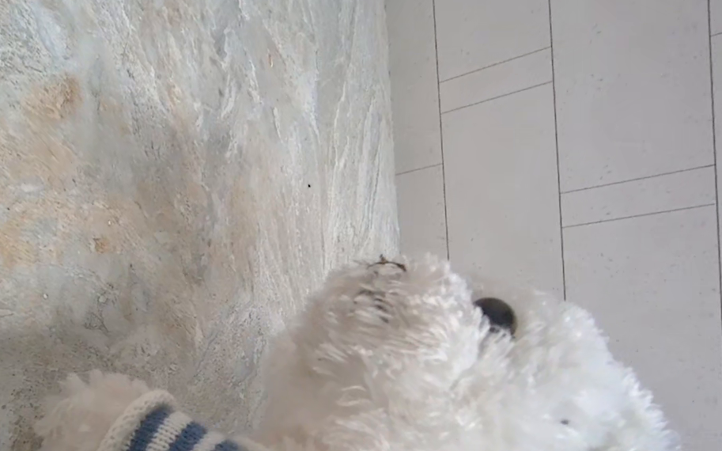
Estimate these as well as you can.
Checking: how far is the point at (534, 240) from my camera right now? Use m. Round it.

0.76 m

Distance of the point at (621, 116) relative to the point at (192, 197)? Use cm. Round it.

58 cm

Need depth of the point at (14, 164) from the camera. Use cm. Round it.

19 cm

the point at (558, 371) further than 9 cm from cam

yes

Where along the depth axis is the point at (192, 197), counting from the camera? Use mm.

302 mm

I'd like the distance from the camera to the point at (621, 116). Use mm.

749 mm

